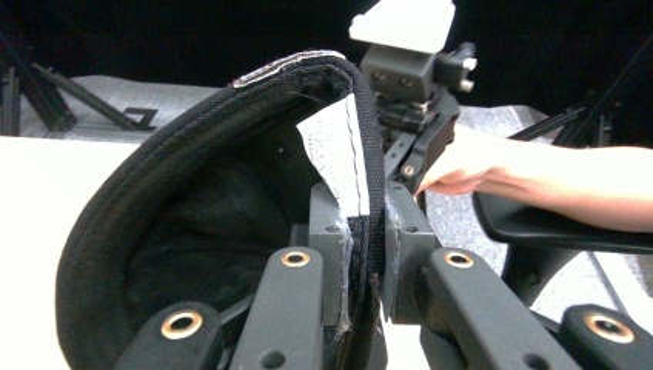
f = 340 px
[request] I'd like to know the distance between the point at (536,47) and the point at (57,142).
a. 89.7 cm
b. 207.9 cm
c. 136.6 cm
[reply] c. 136.6 cm
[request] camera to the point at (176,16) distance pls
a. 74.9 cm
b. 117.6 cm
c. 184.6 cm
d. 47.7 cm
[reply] b. 117.6 cm
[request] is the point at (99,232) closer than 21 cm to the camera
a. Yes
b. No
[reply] a. Yes
